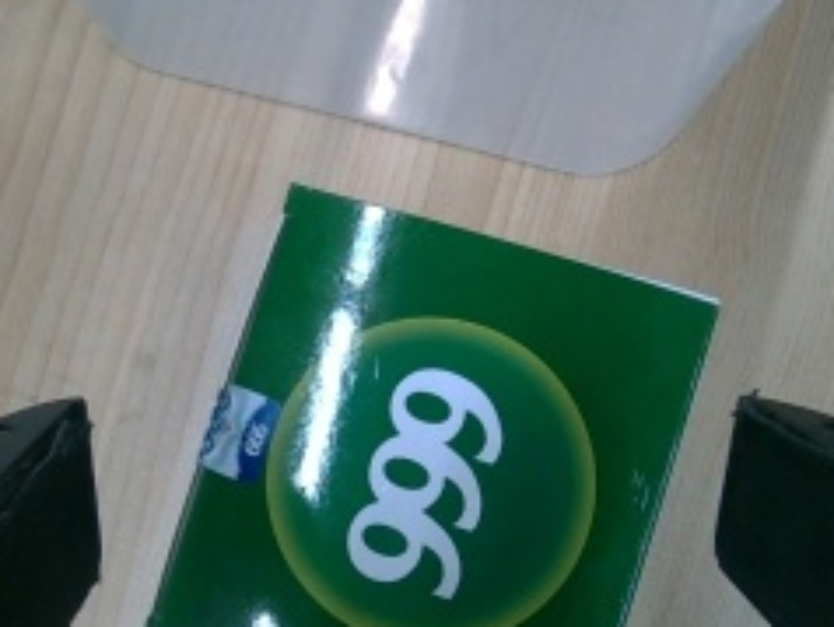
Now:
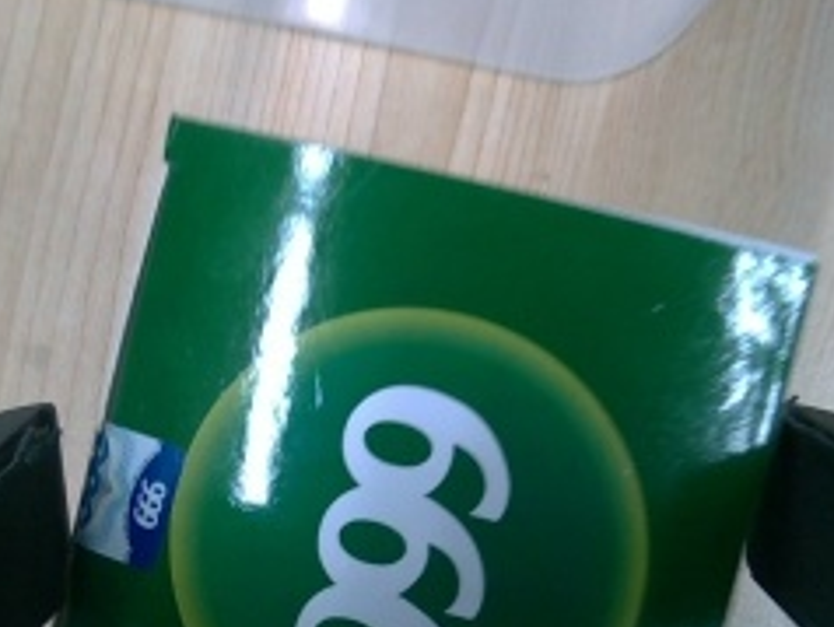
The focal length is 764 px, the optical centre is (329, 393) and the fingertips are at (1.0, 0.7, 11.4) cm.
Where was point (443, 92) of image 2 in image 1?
[480, 177]
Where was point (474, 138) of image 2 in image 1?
[503, 213]
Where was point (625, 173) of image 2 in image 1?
[621, 247]
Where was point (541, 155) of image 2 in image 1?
[555, 229]
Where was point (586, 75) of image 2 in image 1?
[594, 170]
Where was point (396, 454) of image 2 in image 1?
[426, 414]
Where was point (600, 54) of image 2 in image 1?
[605, 155]
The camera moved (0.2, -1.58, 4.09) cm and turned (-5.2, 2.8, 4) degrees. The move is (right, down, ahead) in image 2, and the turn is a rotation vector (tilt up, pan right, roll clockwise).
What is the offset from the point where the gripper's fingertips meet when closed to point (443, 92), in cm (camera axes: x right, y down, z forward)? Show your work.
Match in image 1: (480, 177)
Lens distortion: small
Corrected for the turn = (480, 177) rotated by (5.2, -2.8, -4) degrees = (427, 93)
Shift in x = 427 − 443 = -16 px
Pixels from centre = 427 − 329 = 98 px
Depth = (focal length × move right − pixels from centre × move ahead) ÷ shift = (764 × 0.2 − 98 × 4.09) ÷ (-16) = (152.8 − 400.82) ÷ (-16) = -248.02 ÷ (-16) = 15.5 cm
Right of the camera = (x − centre x) × depth ÷ focal length = (443 − 329) × 15.5 ÷ 764 = 2.3 cm
Down from the camera = (y − centre y) × depth ÷ focal length = (92 − 393) × 15.5 ÷ 764 = -6.1 cm
From the fingertips = (right, down, depth) − fingertips = (2.3, -6.1, 15.5) − (1.0, 0.7, 11.4) = (1.3, -6.8, 4.1) cm
Between the fingers? no
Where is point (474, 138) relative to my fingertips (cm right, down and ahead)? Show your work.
Match in image 1: (503, 213)
Lens distortion: small
Corrected for the turn = (503, 213) rotated by (5.2, -2.8, -4) degrees = (453, 129)
Shift in x = 453 − 474 = -21 px
Pixels from centre = 453 − 329 = 124 px
Depth = (focal length × move right − pixels from centre × move ahead) ÷ shift = (764 × 0.2 − 124 × 4.09) ÷ (-21) = (152.8 − 507.16) ÷ (-21) = -354.36 ÷ (-21) = 16.9 cm
Right of the camera = (x − centre x) × depth ÷ focal length = (474 − 329) × 16.9 ÷ 764 = 3.2 cm
Down from the camera = (y − centre y) × depth ÷ focal length = (138 − 393) × 16.9 ÷ 764 = -5.6 cm
From the fingertips = (right, down, depth) − fingertips = (3.2, -5.6, 16.9) − (1.0, 0.7, 11.4) = (2.2, -6.3, 5.5) cm
Between the fingers? no
